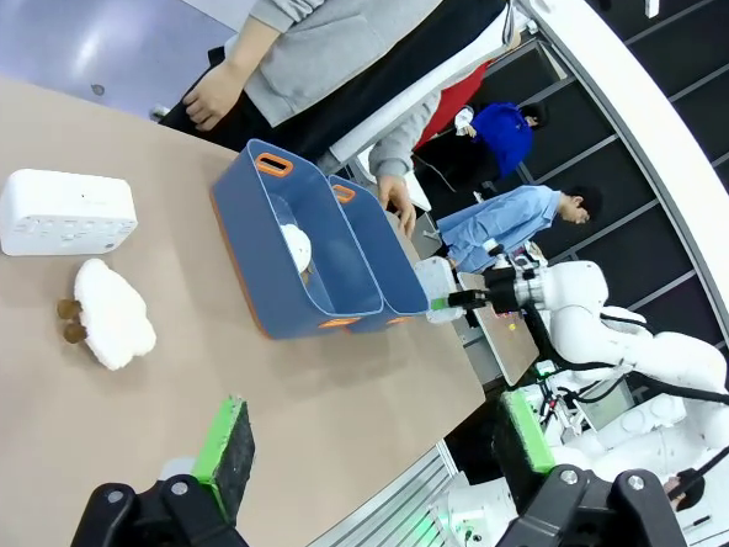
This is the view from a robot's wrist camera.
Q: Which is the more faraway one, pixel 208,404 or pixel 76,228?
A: Pixel 208,404, I'd say.
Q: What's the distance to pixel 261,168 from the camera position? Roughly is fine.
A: About 66 cm.
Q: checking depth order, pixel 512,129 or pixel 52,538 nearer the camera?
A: pixel 52,538
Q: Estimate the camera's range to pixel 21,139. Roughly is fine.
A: It's about 36 cm away.
